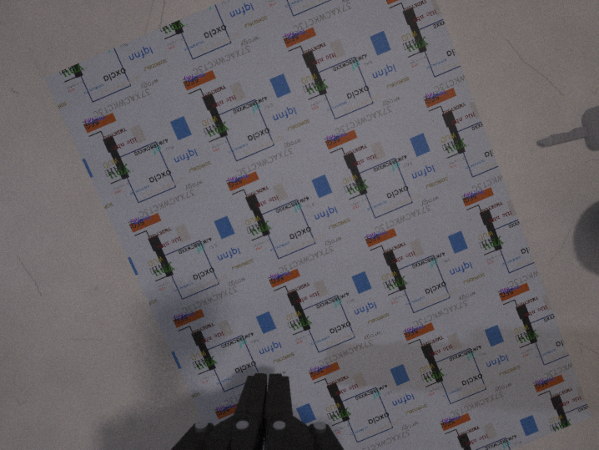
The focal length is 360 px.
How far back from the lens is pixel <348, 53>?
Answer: about 7.6 in
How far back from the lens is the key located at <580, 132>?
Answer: about 7.7 in
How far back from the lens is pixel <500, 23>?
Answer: about 7.6 in
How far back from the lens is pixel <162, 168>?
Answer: about 7.7 in
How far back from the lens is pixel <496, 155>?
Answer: about 7.8 in
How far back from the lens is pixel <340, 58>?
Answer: about 7.6 in
